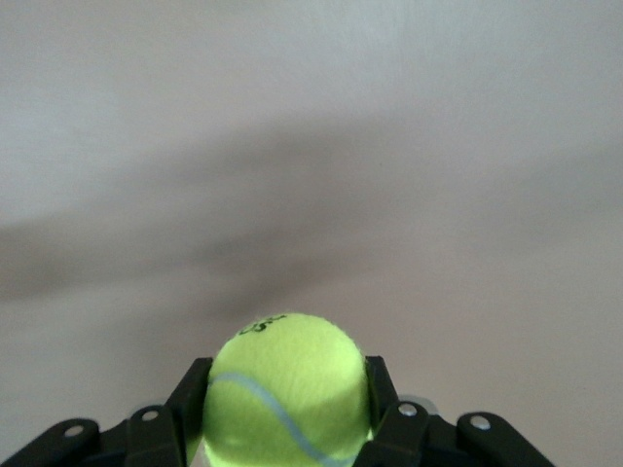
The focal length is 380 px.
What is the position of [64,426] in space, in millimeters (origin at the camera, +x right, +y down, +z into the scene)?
(-69, 53, 103)

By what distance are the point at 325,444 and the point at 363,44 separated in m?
0.259

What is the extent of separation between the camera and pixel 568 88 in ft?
0.904

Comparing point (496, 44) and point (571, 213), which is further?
point (571, 213)

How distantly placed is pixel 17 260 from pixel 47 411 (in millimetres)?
199

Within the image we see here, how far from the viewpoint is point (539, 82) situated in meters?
0.275

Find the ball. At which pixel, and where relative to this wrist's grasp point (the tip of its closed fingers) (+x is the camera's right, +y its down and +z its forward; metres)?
[286,390], offset (0.002, -0.008, -0.039)

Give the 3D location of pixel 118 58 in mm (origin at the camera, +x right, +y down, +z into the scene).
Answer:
(-150, -135, 287)

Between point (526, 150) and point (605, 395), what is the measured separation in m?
0.280

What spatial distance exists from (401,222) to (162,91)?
221 mm

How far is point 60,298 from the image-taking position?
375mm

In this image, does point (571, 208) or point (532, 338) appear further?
point (532, 338)

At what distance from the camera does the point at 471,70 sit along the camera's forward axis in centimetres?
27.5

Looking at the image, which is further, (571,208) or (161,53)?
(571,208)

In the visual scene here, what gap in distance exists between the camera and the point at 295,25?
271 millimetres

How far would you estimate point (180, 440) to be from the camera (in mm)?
116

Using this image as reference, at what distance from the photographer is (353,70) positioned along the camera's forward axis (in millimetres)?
280

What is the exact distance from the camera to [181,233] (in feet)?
1.117
